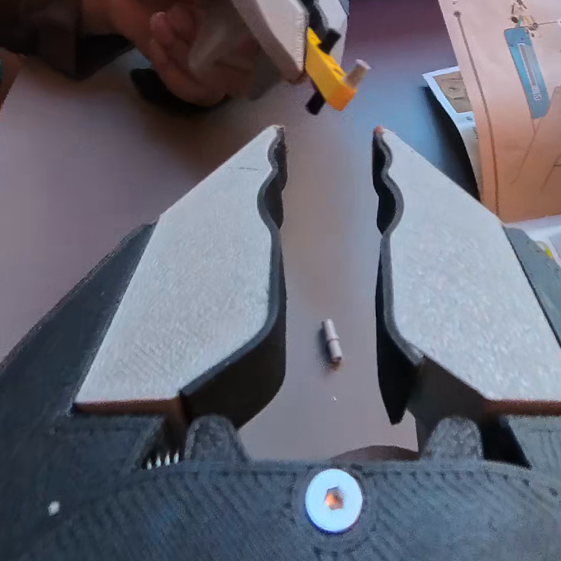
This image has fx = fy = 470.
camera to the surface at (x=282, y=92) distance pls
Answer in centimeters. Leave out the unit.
27.9
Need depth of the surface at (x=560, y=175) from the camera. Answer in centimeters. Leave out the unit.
19.5
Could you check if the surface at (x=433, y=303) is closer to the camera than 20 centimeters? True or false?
true
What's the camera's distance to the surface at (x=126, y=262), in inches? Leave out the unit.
3.5
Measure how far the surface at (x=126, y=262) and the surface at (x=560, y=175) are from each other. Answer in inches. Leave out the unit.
7.5
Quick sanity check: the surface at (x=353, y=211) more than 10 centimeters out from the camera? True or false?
true
